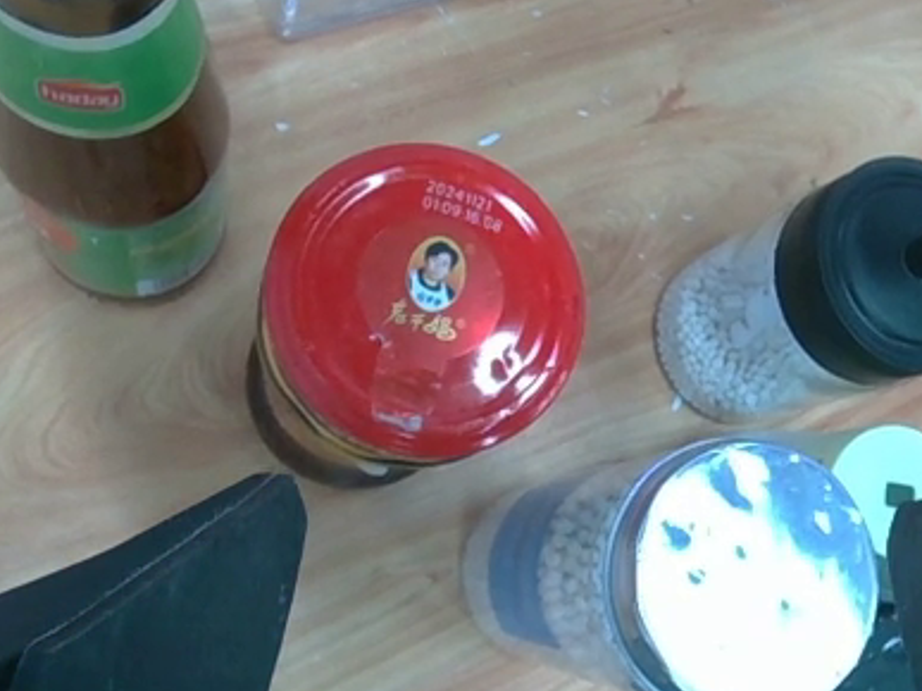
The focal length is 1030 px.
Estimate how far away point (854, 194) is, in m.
0.280
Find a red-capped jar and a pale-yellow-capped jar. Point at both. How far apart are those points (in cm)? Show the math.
Red-capped jar: at (418, 344), depth: about 20.4 cm
Pale-yellow-capped jar: at (103, 101), depth: about 18.8 cm
Difference across the image: about 7.1 cm
Depth difference = 20.4 - 18.8 = 1.6 cm
Straight-line distance = sqrt(difference across the image^2 + depth difference^2) = sqrt(7.1^2 + 1.6^2) = 7.3 cm
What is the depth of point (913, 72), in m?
0.435
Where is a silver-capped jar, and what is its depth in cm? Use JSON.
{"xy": [670, 575], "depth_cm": 20.2}
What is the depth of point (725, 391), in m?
0.349
